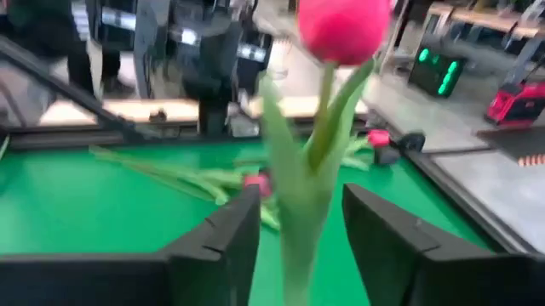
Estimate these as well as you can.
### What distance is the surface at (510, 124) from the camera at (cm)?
249.0 cm

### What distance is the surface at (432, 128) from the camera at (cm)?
240.9 cm

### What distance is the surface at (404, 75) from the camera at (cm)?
340.4 cm

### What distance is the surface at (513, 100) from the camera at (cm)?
232.0 cm

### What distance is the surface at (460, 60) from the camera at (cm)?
268.2 cm

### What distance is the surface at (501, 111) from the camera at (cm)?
241.2 cm

